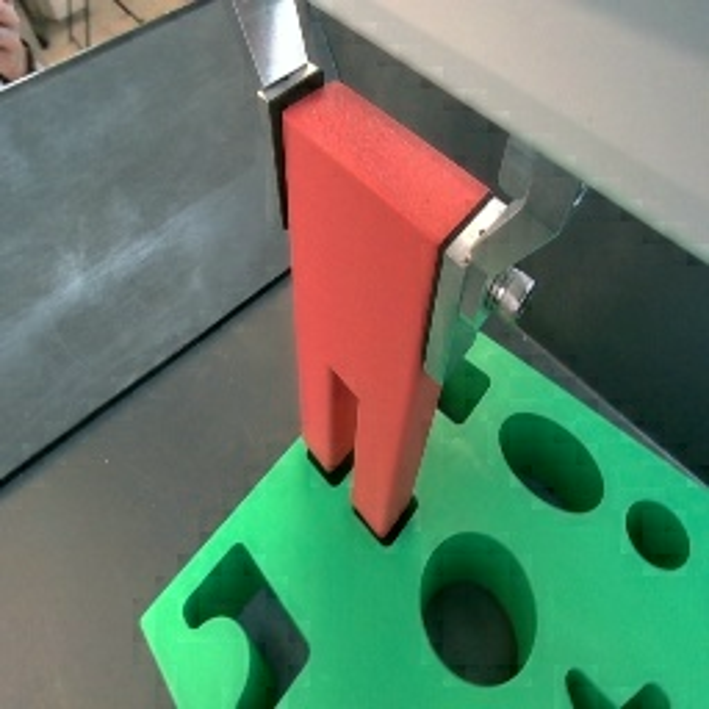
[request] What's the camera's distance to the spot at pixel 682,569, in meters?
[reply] 0.197 m.
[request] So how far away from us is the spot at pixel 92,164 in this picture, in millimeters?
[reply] 367 mm.
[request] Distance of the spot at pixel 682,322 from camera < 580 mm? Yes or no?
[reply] Yes.
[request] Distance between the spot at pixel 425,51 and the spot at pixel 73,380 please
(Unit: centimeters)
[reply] 36.1 cm.
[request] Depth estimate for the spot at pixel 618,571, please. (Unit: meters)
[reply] 0.200 m.
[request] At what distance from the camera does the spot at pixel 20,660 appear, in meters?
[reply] 0.265 m.
